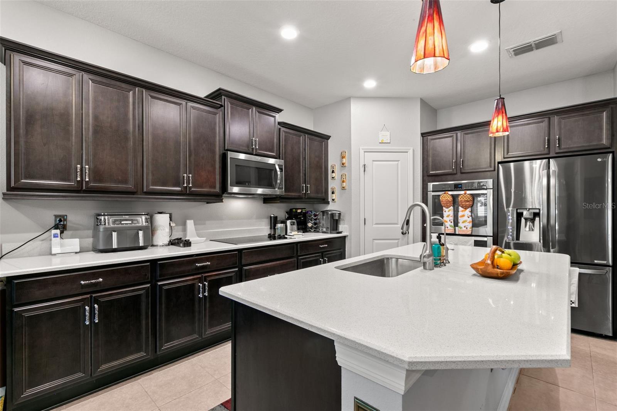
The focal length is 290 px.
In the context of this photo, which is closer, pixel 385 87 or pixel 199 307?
pixel 199 307

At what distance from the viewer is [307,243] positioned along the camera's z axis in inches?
139

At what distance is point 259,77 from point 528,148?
3.22m

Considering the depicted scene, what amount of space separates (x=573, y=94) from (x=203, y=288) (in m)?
4.62

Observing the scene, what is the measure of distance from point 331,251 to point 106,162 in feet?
8.74

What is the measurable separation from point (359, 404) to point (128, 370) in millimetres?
2071

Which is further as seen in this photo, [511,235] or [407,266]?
[511,235]

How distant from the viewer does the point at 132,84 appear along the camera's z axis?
240 cm

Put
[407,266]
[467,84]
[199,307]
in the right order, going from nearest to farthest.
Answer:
[407,266] → [199,307] → [467,84]

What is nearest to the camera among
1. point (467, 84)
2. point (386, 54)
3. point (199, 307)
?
point (199, 307)

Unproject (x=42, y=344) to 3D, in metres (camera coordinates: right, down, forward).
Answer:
(-1.61, 0.84, 1.77)

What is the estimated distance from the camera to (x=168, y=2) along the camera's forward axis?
2199 mm

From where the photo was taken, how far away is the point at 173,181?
264cm

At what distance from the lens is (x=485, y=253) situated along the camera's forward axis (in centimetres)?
217

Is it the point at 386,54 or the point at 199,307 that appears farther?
the point at 386,54

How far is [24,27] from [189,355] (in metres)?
2.82

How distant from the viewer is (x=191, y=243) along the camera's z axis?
2834 millimetres

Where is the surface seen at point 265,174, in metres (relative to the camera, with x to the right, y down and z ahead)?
(-0.49, -0.35, 3.38)

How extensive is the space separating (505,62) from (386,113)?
4.79ft

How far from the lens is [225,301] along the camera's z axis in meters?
2.64

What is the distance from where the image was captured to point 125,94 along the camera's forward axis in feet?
7.75

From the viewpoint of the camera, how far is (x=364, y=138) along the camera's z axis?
4148 millimetres

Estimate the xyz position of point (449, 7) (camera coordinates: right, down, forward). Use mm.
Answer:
(1092, -1532, 2270)
